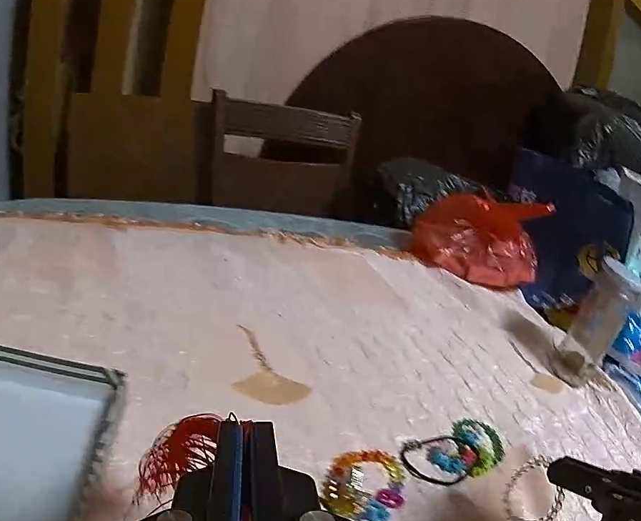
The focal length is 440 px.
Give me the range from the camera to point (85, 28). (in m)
0.905 m
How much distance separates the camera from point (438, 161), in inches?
54.3 in
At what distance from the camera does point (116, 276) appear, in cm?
47.4 cm
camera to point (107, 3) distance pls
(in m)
0.835 m
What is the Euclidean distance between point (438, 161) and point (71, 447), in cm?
133.6 cm
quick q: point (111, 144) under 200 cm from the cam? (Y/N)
Y
